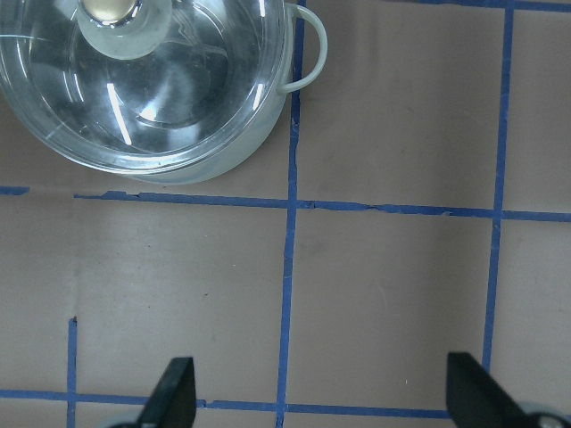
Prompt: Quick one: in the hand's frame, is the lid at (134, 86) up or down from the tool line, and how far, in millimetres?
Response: 151 millimetres up

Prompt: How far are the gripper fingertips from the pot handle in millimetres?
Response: ~271 millimetres

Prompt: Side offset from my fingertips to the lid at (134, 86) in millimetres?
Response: 157 millimetres to the left

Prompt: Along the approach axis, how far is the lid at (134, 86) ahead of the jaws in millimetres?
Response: ~248 millimetres

